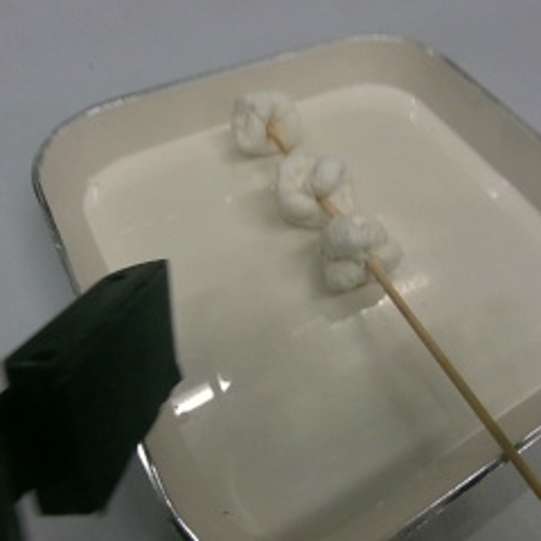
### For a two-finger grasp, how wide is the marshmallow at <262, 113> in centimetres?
Maybe 2.3 cm.

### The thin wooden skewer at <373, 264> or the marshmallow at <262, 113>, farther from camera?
The marshmallow lies farther out.

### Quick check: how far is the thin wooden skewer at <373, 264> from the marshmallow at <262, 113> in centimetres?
Roughly 7.3 cm.

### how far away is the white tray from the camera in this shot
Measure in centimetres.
12.1 cm from the camera.

